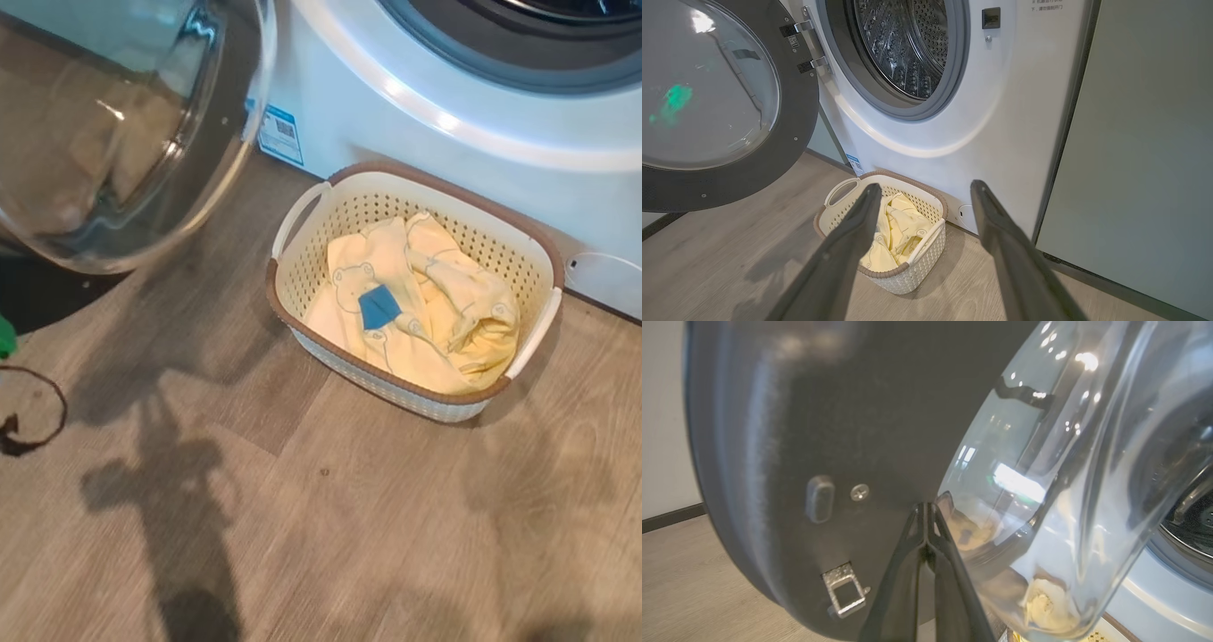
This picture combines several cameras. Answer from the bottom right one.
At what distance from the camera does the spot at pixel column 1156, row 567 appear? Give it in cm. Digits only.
35.4
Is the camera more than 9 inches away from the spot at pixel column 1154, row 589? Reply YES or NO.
YES
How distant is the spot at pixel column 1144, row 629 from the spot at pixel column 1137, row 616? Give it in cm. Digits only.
2.7
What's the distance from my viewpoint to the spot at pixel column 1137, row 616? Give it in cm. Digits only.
38.9
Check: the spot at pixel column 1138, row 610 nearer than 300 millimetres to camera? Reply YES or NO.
NO
